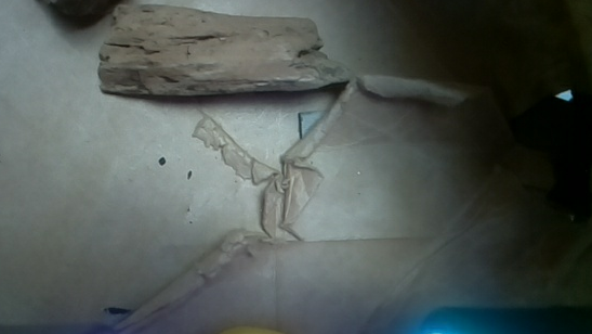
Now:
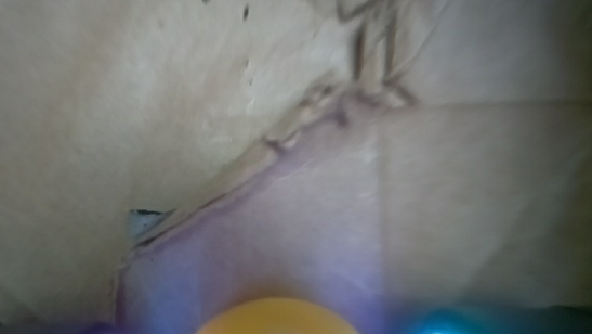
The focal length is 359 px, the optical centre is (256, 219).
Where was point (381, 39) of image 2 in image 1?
[279, 197]
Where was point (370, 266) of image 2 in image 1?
out of view
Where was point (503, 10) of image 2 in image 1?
[364, 177]
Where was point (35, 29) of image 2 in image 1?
[38, 177]
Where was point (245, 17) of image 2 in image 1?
[188, 178]
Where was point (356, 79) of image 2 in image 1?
[261, 225]
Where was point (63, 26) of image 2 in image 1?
[59, 177]
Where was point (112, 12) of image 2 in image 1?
[95, 170]
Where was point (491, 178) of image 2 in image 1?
[352, 288]
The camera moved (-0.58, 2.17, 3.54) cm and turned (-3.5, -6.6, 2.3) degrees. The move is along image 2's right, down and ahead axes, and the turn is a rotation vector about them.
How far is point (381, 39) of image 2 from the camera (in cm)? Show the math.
Same point in image 1: (279, 197)
Lens distortion: small
Corrected for the turn = (279, 197) rotated by (3.5, 6.6, -2.3) degrees = (320, 173)
Shift in y = 173 - 39 = 134 px
Pixels from centre = 173 - 219 = -46 px
Depth = (focal length * move down - pixels from centre * move ahead) / shift = (359 * 2.17 - (-46) * 3.54) / 134 = (779.03 - (-162.84)) / 134 = 941.87 / 134 = 7.0 cm
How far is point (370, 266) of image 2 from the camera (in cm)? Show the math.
Same point in image 1: out of view, so can't triangulate
Depth by eye ≈ 7.4 cm
